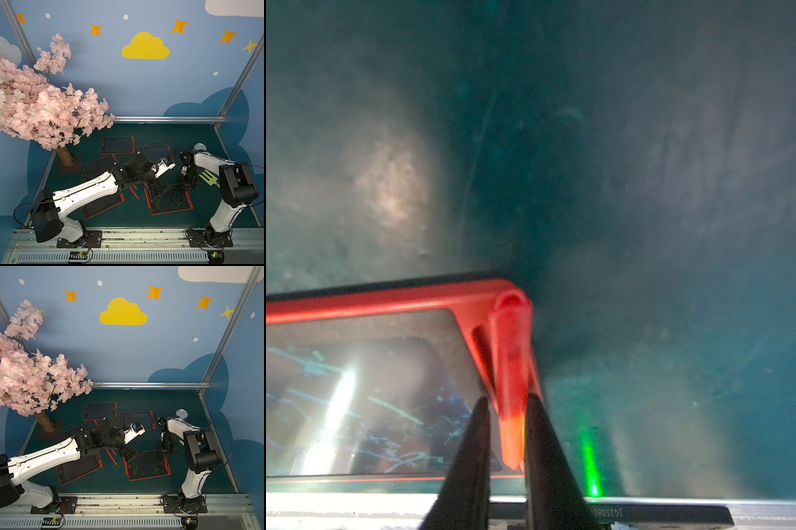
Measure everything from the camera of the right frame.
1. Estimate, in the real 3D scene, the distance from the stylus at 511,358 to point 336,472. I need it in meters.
Around 0.171 m, point to point.
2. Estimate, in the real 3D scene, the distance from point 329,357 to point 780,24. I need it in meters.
Around 0.118 m, point to point.
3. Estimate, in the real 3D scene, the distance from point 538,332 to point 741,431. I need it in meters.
Around 0.118 m, point to point.
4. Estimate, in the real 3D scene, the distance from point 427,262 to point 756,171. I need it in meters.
Around 0.064 m, point to point.
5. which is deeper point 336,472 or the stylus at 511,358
Farther: point 336,472
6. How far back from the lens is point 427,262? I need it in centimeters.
Somewhere near 6.4 cm.
